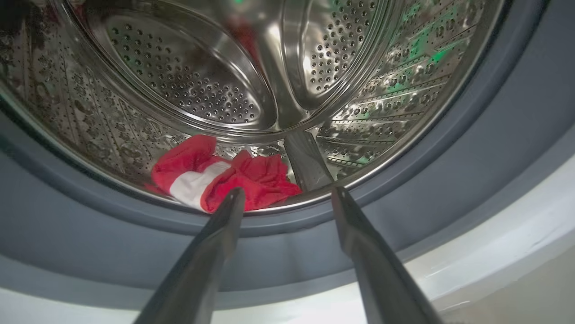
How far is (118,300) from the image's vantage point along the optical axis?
144 mm

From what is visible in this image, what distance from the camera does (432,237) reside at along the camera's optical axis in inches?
6.07

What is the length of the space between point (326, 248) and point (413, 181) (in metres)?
0.09

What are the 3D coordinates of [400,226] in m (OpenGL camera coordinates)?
(0.088, -0.041, -0.170)

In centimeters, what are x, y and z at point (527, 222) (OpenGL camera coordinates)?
(14.3, -2.9, -12.4)

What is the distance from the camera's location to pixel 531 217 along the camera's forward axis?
0.404 feet

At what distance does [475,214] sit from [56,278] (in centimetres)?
27.6

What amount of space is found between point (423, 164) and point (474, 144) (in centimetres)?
3.8

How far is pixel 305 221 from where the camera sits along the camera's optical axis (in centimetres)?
19.7

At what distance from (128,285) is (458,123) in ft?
0.92

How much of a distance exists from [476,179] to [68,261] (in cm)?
28.8

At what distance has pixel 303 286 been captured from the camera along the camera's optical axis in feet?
0.52

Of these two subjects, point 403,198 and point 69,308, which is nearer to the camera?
point 69,308

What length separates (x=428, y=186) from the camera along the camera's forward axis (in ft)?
0.58

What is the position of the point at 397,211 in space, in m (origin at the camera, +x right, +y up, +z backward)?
(0.090, -0.031, -0.179)

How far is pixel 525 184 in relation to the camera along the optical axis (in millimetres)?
127

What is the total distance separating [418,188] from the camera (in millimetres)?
181

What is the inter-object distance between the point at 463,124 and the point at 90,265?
0.982 ft

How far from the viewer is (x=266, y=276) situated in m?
0.16

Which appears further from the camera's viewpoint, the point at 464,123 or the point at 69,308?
the point at 464,123
